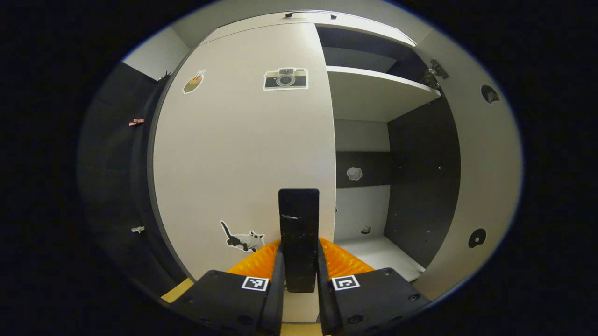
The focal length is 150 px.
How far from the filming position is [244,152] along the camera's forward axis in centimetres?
14.2

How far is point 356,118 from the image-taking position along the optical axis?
41.4cm

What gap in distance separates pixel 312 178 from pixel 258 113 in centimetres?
9.2

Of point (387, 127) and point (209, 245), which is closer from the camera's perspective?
point (209, 245)

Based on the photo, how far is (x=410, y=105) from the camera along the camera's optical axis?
0.257 meters

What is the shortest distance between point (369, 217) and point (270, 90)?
50.6 cm

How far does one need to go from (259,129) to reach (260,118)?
0.51 inches

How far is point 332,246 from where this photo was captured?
0.387 feet

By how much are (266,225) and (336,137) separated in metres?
0.384

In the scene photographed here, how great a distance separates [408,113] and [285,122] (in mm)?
361

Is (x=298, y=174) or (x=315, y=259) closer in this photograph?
(x=315, y=259)

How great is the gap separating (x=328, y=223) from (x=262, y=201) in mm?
70

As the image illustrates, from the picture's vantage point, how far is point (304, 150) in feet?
0.462

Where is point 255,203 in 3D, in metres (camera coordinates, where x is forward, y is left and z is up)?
(0.144, 0.047, -0.037)

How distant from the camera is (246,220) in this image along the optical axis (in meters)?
0.145

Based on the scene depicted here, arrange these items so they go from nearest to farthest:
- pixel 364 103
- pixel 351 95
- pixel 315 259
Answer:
pixel 315 259 → pixel 351 95 → pixel 364 103

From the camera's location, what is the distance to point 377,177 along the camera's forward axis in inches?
17.99

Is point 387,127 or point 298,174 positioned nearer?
point 298,174

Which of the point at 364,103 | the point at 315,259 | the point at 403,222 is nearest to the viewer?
the point at 315,259

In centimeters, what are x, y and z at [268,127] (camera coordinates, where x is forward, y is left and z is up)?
(14.0, 3.3, 4.8)

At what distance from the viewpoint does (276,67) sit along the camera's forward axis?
0.137 meters

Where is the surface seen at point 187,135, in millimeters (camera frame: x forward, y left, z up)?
(140, 139, 49)

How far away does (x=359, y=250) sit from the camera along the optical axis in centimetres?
37.0
